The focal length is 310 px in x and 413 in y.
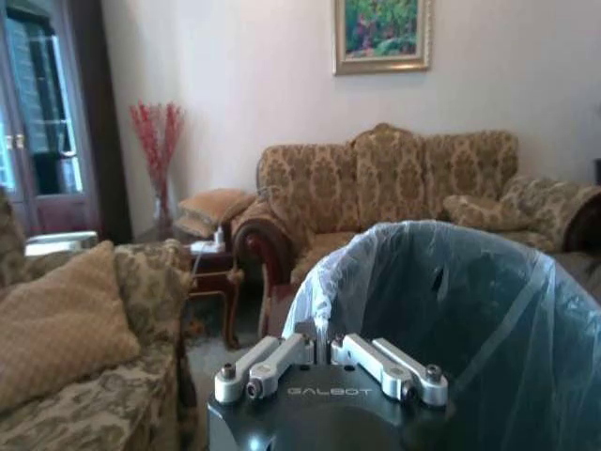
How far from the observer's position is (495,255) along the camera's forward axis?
10.48 inches

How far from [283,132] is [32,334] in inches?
77.55

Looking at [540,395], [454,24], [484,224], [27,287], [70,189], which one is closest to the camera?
[540,395]

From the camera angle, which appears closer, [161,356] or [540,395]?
[540,395]

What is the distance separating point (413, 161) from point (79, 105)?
96.24 inches

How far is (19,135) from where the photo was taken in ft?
6.890

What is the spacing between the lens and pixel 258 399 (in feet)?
0.429

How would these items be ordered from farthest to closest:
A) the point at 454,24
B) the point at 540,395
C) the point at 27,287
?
the point at 454,24 → the point at 27,287 → the point at 540,395

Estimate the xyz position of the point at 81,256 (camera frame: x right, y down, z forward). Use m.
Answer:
(-0.885, 0.095, 1.210)

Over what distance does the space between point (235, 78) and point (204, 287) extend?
4.456ft

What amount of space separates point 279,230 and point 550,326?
161.7 cm

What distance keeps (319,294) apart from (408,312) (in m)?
0.113

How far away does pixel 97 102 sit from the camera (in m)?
2.241

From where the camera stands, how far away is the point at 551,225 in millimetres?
1904

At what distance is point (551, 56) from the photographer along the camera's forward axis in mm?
2631

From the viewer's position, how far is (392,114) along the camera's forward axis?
2645mm

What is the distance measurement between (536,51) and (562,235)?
1483mm

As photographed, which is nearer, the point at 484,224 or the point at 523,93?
the point at 484,224

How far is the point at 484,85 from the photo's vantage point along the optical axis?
8.677 feet

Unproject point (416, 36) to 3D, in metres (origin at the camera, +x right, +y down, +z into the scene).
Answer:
(0.953, -1.188, 2.556)

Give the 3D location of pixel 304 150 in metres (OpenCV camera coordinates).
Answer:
(0.012, -0.433, 2.382)

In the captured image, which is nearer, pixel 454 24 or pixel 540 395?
pixel 540 395

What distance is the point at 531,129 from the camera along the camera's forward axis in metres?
2.700
